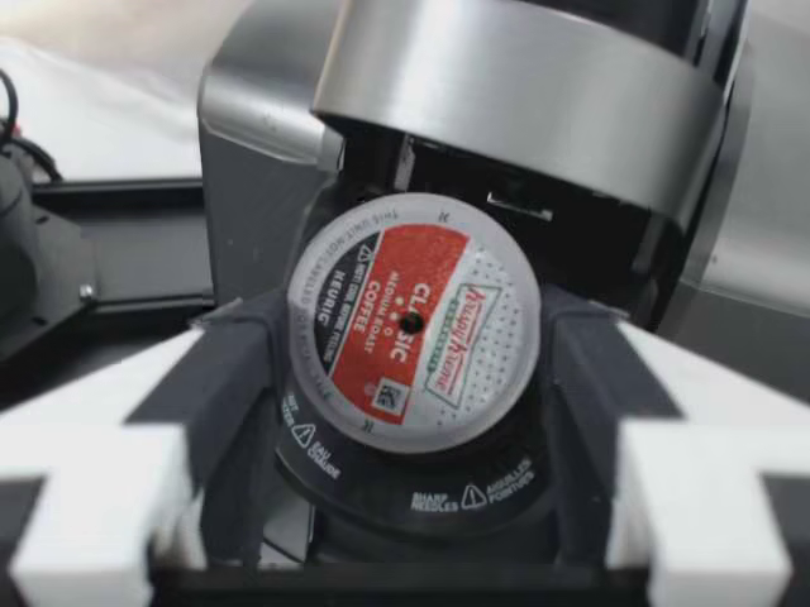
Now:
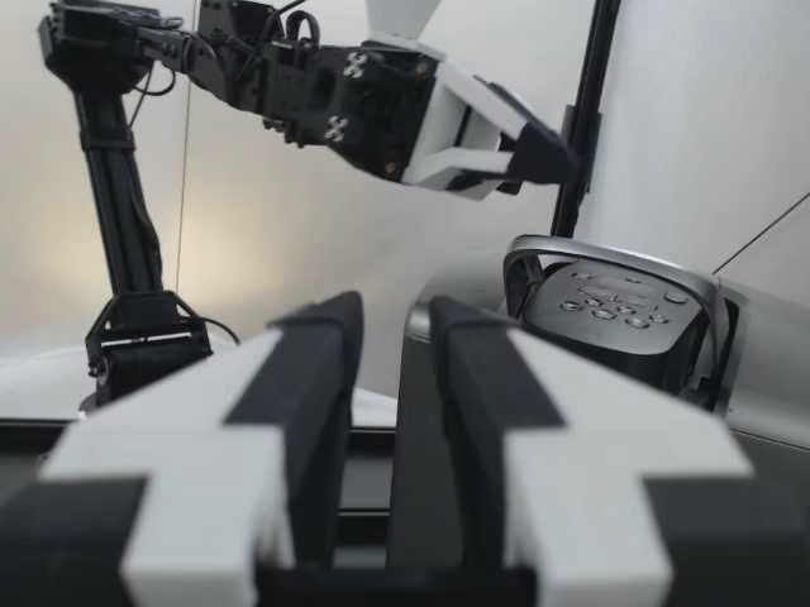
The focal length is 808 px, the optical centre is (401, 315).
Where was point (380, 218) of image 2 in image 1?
out of view
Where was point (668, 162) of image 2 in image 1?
out of view
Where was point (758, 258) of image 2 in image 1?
out of view
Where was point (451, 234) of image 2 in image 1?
out of view
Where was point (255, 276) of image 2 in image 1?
out of view
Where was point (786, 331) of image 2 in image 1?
[808, 101]
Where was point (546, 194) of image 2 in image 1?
out of view
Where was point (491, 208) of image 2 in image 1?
out of view
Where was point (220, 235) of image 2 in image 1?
out of view
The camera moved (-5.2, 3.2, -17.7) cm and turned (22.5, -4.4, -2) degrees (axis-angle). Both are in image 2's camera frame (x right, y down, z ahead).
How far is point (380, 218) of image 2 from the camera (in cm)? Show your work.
Same point in image 1: out of view, so can't triangulate
Depth ≈ 98.6 cm
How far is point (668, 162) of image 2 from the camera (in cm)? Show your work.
Same point in image 1: out of view, so can't triangulate
Depth ≈ 89.7 cm
